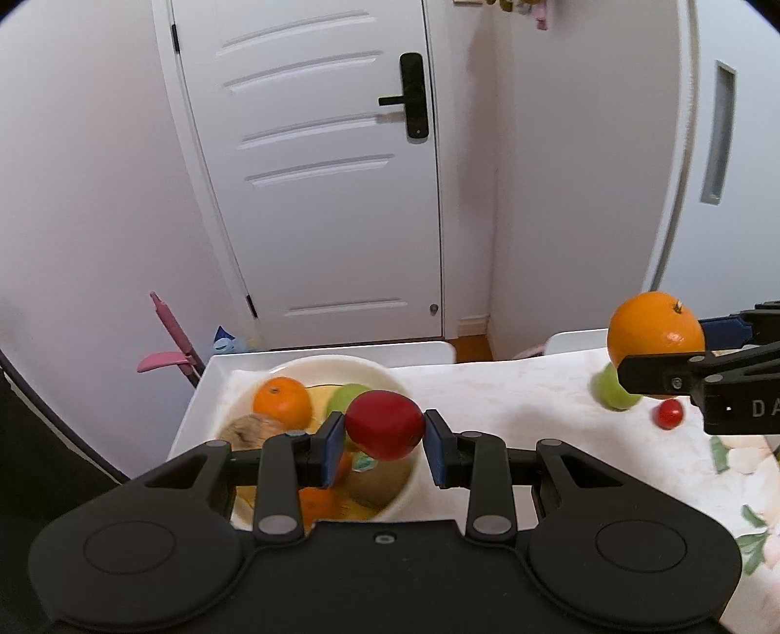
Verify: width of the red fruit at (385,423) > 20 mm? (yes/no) Yes.
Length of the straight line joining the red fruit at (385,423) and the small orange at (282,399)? Straight line: 200 mm.
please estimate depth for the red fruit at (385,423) The red fruit at (385,423) sits about 139 mm away.
